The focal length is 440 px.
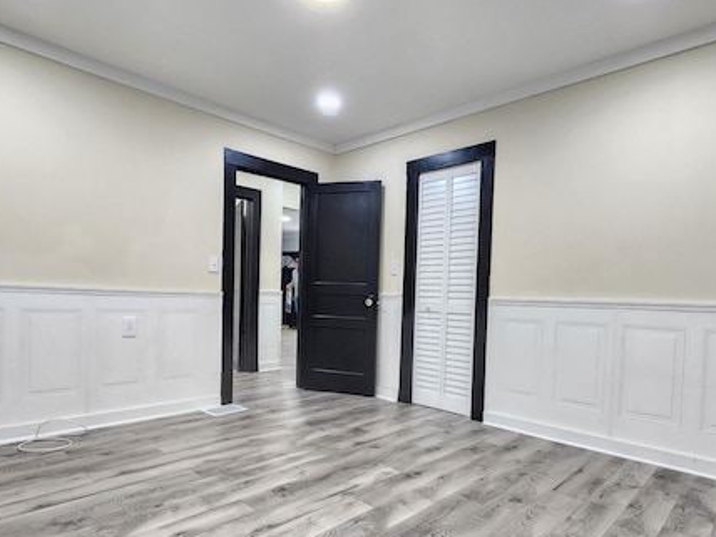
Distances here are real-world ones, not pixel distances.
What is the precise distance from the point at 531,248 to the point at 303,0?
2205 millimetres

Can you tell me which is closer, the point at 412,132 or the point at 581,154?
the point at 581,154

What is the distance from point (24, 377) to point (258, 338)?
2.90m

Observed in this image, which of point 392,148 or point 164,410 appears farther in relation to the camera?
point 392,148

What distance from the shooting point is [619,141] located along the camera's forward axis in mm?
3005

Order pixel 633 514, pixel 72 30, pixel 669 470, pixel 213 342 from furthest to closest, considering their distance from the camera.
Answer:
pixel 213 342 → pixel 72 30 → pixel 669 470 → pixel 633 514

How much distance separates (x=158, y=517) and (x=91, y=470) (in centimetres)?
77

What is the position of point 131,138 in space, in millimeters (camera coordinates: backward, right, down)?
(-3469, -1708, -957)

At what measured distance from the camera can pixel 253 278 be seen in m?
5.47

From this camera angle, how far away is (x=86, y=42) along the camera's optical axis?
309 cm

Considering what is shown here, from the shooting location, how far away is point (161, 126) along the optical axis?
3634 millimetres

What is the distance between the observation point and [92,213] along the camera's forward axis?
3231 mm

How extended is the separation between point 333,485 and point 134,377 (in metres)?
1.99

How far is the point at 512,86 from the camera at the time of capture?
350 cm

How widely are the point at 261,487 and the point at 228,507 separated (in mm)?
245

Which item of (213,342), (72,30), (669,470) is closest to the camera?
(669,470)

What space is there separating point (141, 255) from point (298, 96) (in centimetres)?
178

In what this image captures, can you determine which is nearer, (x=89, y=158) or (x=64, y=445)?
(x=64, y=445)

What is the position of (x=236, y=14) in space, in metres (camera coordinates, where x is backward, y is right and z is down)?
(-2.73, -0.70, -1.44)

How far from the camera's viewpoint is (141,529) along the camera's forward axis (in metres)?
1.71

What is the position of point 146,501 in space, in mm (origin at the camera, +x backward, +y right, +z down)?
(-1958, -990, 1093)

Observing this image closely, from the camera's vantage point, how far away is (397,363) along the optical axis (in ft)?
13.8

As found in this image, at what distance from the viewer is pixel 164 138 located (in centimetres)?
365
